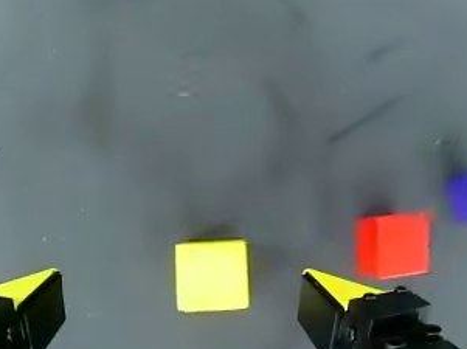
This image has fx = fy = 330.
Q1. Suppose something hits the red cube near (391, 241) on the side next to the yellow cube near (211, 267). Does the red cube near (391, 241) move right or left in the image? Answer in JSON.
A1. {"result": "right"}

Q2. If the yellow cube near (211, 267) and the red cube near (391, 241) swapped places, would the yellow cube near (211, 267) end up farther left in the picture? Answer in JSON.
A2. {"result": "no"}

